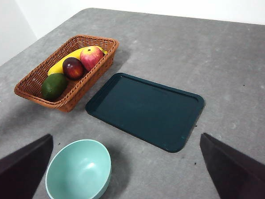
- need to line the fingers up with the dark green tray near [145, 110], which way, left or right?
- Right.
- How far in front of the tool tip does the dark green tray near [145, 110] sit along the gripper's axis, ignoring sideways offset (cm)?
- 33.6 centimeters.
